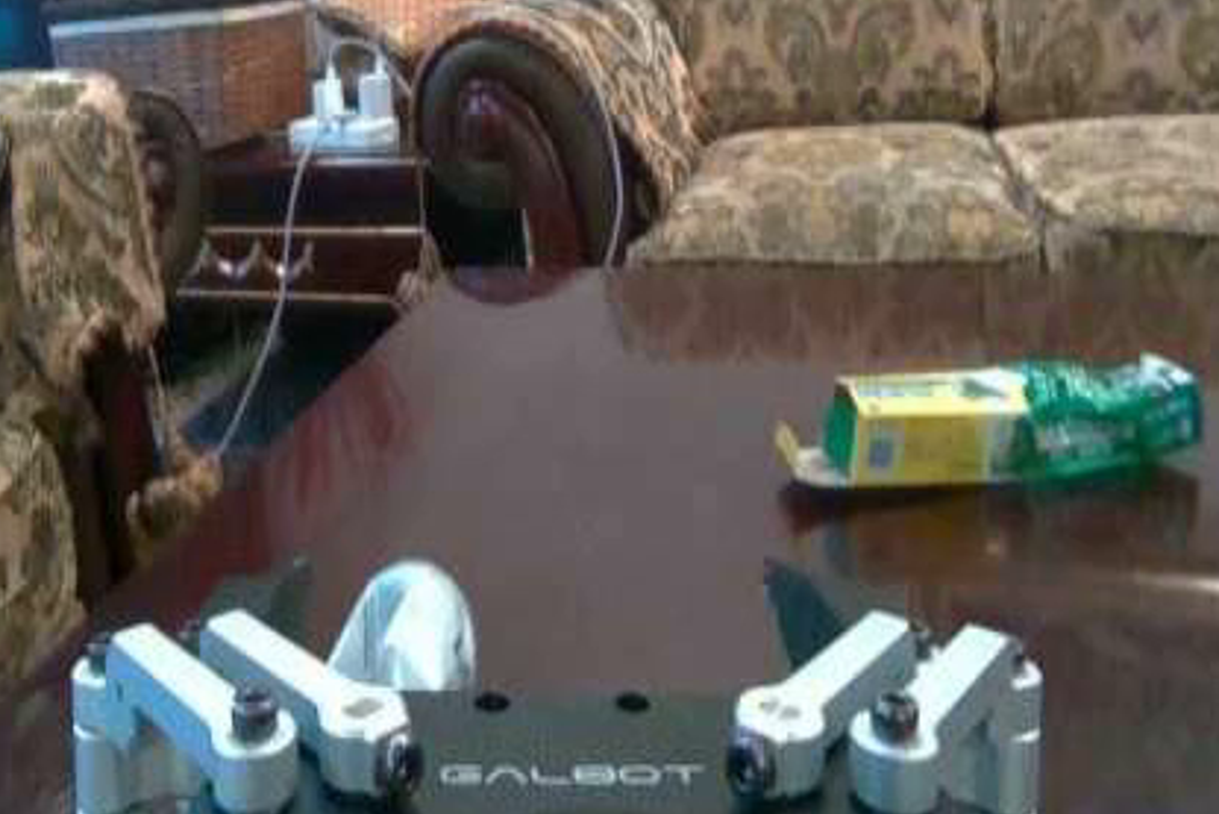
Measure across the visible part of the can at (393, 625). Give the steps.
True span ≈ 5.5 cm
Edge pixels: (342, 625), (474, 625)
Apparent span = 474 − 342 = 132 px
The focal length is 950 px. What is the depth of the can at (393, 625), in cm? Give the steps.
Distance = focal length × true span ÷ apparent span = 950 × 5.5 ÷ 132 = 39.6 cm
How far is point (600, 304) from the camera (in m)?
0.88
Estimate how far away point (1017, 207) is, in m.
1.27
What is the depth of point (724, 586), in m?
0.49
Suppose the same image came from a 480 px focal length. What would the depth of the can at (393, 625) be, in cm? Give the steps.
Distance = focal length × true span ÷ apparent span = 480 × 5.5 ÷ 132 = 20.0 cm
